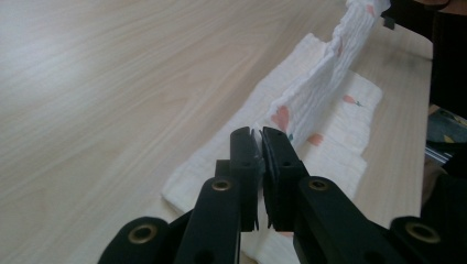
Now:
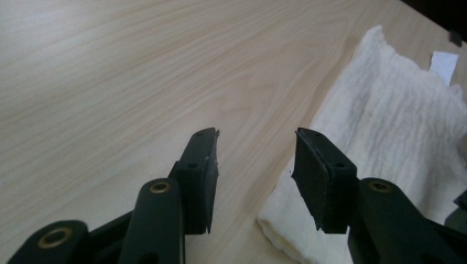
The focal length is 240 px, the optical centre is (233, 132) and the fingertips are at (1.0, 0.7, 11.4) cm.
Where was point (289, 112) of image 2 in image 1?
[220, 98]
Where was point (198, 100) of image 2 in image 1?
[143, 97]
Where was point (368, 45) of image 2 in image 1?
[304, 41]
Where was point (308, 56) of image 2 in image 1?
[243, 53]
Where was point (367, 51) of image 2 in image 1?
[303, 45]
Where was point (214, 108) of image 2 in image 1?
[156, 101]
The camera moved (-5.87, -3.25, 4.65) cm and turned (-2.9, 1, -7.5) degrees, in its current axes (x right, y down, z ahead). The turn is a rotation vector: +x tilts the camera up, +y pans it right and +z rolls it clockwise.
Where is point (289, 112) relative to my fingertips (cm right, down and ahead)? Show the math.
In image 1: (220, 98)
Lens distortion: small
With the camera's turn undone = (220, 98) rotated by (2.9, -1, 7.5) degrees = (221, 84)
Disparity in x = 221 - 289 = -68 px
Pixels from centre = 221 - 233 = -12 px
Depth = (focal length * move right - pixels from centre * move ahead) / disparity = (240 * (-5.87) - (-12) * 4.65) / (-68) = (-1408.8 - (-55.8)) / (-68) = -1353 / (-68) = 19.9 cm
Right of the camera = (x - centre x) * depth / focal length = (289 - 233) * 19.9 / 240 = 4.6 cm
Down from the camera = (y - centre y) * depth / focal length = (112 - 132) * 19.9 / 240 = -1.7 cm
From the fingertips = (right, down, depth) - fingertips = (4.6, -1.7, 19.9) - (1.0, 0.7, 11.4) = (3.6, -2.4, 8.5) cm
Would the fingertips close on that exact spot? no
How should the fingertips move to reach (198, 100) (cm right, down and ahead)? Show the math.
In image 1: (143, 97)
Lens distortion: small
With the camera's turn undone = (143, 97) rotated by (2.9, -1, 7.5) degrees = (144, 72)
Disparity in x = 144 - 198 = -54 px
Pixels from centre = 144 - 233 = -89 px
Depth = (focal length * move right - pixels from centre * move ahead) / disparity = (240 * (-5.87) - (-89) * 4.65) / (-54) = (-1408.8 - (-413.85)) / (-54) = -994.95 / (-54) = 18.4 cm
Right of the camera = (x - centre x) * depth / focal length = (198 - 233) * 18.4 / 240 = -2.7 cm
Down from the camera = (y - centre y) * depth / focal length = (100 - 132) * 18.4 / 240 = -2.5 cm
From the fingertips = (right, down, depth) - fingertips = (-2.7, -2.5, 18.4) - (1.0, 0.7, 11.4) = (-3.7, -3.2, 7.0) cm
Would the fingertips close on that exact spot? no
